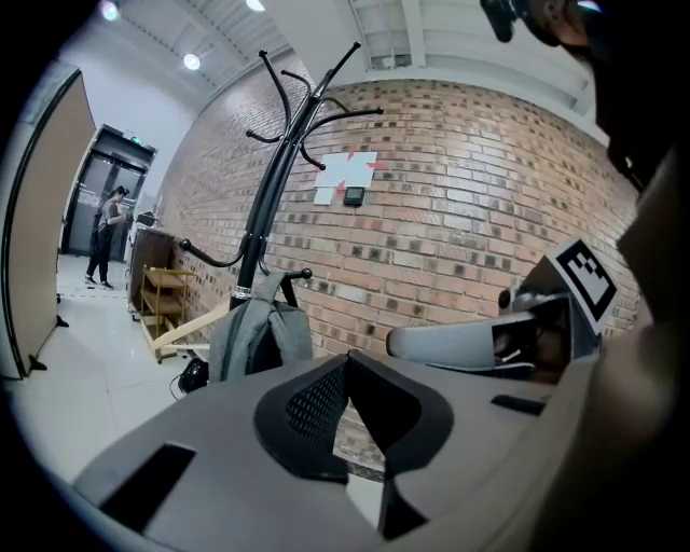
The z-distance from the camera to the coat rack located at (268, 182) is 29.1 cm.
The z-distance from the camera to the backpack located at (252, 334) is 20.1 cm.
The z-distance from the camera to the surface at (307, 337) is 35.0 cm.
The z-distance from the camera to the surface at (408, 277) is 58.0 cm.
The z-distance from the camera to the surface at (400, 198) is 60.7 cm.
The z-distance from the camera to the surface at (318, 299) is 68.5 cm.
